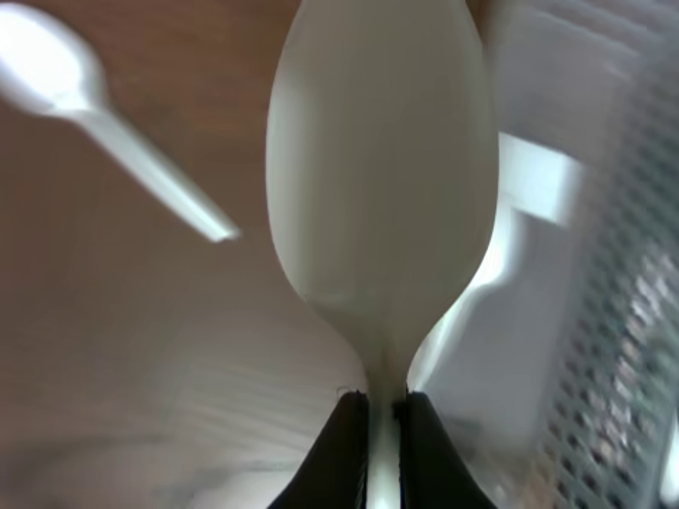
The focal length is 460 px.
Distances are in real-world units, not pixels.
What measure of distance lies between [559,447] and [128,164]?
309 millimetres

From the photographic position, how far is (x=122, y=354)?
27.4 centimetres

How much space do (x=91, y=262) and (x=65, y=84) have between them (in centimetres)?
10.2

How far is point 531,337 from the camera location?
288 mm

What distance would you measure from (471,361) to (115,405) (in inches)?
8.40

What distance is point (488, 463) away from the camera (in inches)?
11.29

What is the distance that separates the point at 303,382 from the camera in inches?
11.02

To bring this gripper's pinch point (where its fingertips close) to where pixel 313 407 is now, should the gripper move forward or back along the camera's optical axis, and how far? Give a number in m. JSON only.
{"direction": "forward", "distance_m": 0.185}

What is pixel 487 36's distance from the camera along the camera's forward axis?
286 millimetres

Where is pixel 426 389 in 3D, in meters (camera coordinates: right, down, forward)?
(0.055, 0.084, 0.283)

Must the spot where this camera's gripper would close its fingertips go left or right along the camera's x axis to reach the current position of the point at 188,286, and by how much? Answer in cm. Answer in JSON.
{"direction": "left", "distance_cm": 9.4}

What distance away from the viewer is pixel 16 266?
27.0 centimetres

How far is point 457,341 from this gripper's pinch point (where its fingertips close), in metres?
0.203

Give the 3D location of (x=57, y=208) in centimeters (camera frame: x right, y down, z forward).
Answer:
(-15.8, -2.6, 27.2)

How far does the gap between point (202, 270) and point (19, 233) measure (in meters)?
0.101

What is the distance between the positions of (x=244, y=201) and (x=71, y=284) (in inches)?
4.21

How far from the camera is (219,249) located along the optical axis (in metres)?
0.277

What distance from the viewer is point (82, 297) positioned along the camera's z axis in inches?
10.73

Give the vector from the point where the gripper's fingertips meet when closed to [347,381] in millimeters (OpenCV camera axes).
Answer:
(-2, 44, 189)

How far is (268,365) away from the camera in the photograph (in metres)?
0.279

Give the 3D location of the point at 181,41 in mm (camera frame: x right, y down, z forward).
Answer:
(-92, -125, 276)

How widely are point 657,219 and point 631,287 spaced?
40 millimetres
